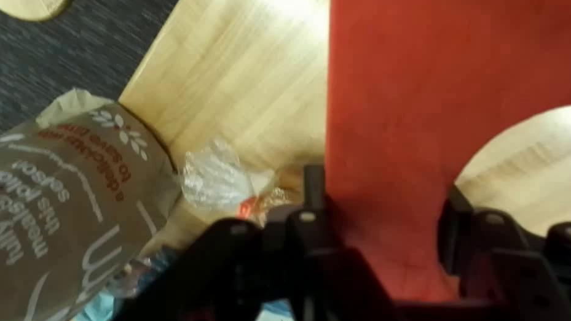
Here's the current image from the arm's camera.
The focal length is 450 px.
Operator: Range to the toy @ [423, 67]? Answer in metres. Answer in JSON.
Robot: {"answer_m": 0.115}
Operator: depth from camera for point [411, 134]
Answer in metres. Answer in JSON.
Robot: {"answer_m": 0.123}
Operator: What's the as-the-crow-flies distance from point [96, 8] to the toy @ [423, 67]? Answer in metres. Answer in JSON.
Robot: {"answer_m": 1.887}
Operator: what is distance of point [52, 83] to the camera
Answer in metres. Answer in JSON.
Robot: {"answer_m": 2.076}
Operator: the depth at point [531, 306]? Answer in metres. Answer in JSON.
Robot: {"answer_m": 0.085}
Operator: Straight-line distance, point [52, 83] to point [10, 56]? Answer in metres. Answer in JSON.
Robot: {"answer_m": 0.228}
Operator: Camera distance of point [212, 51]? Answer in metres. Answer in JSON.
Robot: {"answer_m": 0.437}
Operator: Is point [96, 8] located more distant from the camera compared to point [327, 191]? Answer in JSON.
Robot: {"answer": true}
